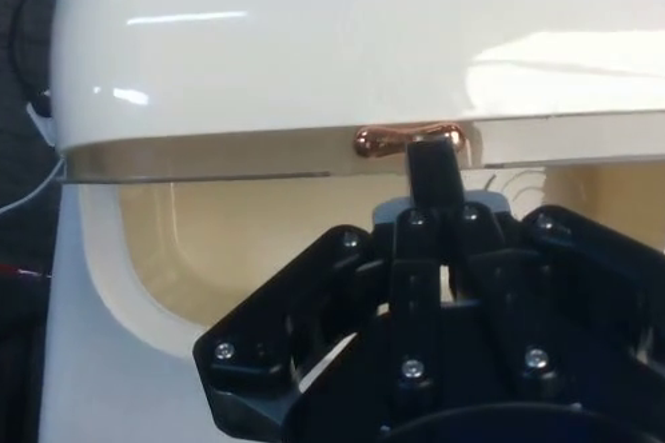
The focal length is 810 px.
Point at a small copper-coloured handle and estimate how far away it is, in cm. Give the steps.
Pixel: (374, 142)
Edges: (354, 142), (465, 138)
Span in pixels = √((465 - 354)² + (142 - 138)²) = 111 px
True span ≈ 4.3 cm
Distance = focal length · true span / span in pixels = 810 · 4.3 / 111 = 31.4 cm
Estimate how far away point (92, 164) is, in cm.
33.6
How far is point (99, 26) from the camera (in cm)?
33.8
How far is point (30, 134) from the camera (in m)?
1.420
